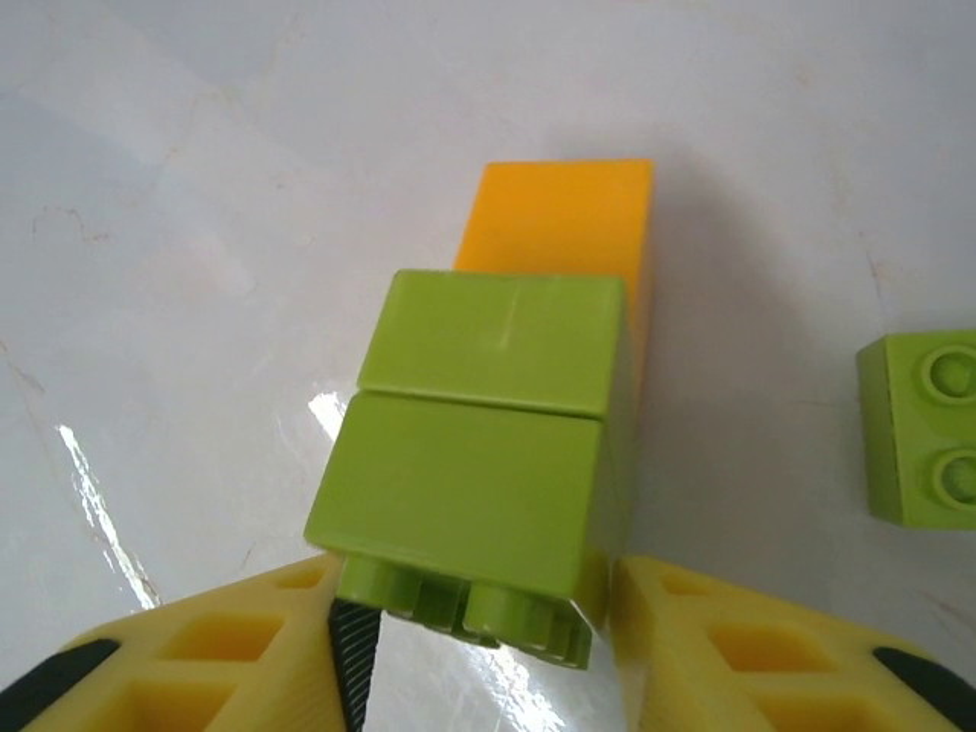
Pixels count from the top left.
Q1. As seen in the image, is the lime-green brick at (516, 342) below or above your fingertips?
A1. above

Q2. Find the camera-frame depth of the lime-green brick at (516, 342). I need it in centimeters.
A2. 8 cm

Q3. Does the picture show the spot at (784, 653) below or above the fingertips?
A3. below

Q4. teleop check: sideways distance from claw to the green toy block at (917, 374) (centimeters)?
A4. right by 7 cm

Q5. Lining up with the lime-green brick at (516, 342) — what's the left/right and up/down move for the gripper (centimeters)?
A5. right by 0 cm, then up by 4 cm

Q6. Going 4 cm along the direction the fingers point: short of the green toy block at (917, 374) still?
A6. no

